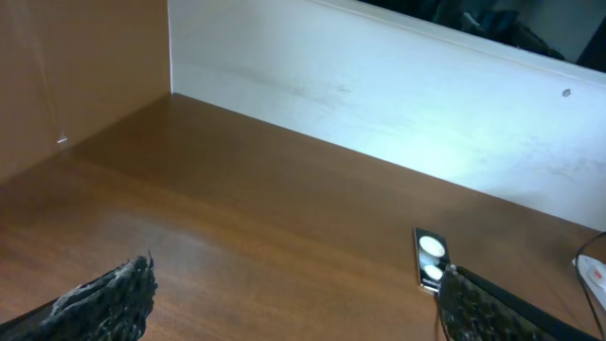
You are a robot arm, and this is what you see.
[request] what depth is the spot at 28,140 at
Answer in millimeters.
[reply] I'd estimate 553 millimeters.
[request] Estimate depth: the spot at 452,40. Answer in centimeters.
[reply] Approximately 74.7 centimeters.
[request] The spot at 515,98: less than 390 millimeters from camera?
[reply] No.
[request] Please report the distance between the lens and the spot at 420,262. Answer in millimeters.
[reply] It's 616 millimeters away.
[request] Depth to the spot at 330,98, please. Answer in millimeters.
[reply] Close to 883 millimeters.
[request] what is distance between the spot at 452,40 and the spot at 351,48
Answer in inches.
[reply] Best guess: 9.6 inches.
